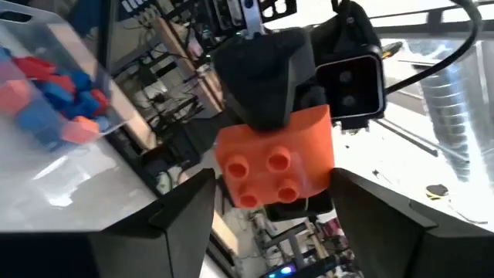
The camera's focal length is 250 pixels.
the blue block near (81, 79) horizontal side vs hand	left
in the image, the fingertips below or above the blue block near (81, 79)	below
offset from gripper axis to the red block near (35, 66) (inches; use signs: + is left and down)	11.7, -1.1
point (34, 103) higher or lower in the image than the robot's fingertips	higher
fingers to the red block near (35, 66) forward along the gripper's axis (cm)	25.4
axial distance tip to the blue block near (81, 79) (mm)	316
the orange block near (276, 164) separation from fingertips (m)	0.010
